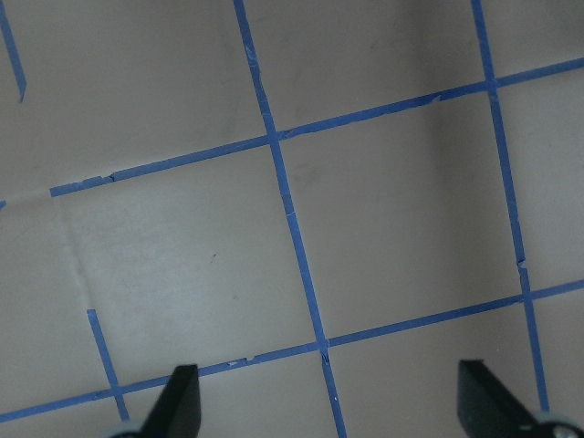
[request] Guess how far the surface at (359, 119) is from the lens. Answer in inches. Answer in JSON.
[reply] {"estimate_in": 17.8}
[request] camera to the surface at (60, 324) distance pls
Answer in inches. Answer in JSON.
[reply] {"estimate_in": 19.0}
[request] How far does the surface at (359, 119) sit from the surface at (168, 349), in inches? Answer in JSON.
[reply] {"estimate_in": 13.2}
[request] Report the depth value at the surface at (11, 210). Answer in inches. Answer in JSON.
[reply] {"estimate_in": 18.3}
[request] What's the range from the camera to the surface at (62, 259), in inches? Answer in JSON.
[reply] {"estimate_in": 18.6}
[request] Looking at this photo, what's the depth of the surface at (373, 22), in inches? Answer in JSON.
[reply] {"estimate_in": 17.2}
